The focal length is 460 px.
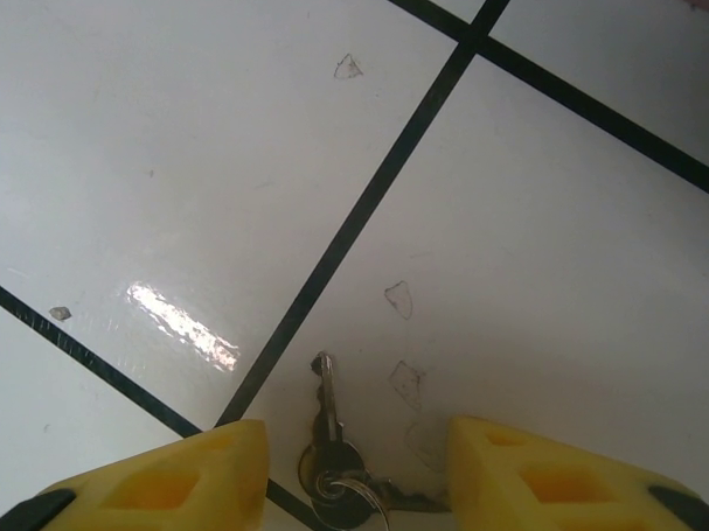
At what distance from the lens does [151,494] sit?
71 millimetres

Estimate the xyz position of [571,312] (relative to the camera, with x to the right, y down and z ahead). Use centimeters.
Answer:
(4.2, 0.9, 8.9)

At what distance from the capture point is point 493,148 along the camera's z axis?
0.090m

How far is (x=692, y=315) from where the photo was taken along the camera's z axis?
8.7cm

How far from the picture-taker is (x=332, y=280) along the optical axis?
94mm

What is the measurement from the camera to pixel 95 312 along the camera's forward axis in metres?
0.100

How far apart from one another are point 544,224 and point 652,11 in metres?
0.043

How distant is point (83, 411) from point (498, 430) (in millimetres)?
89

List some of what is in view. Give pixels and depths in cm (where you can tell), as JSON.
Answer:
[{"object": "key", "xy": [326, 411], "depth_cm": 9.6}, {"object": "small ring", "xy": [349, 503]}]

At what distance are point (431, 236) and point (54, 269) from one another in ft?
0.272

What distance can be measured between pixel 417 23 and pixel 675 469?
0.100 metres

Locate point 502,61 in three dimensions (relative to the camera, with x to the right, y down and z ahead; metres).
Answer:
(0.028, -0.039, 0.089)

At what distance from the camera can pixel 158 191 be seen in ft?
0.320

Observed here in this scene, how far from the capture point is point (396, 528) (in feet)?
0.312

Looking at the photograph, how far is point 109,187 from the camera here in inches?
3.89
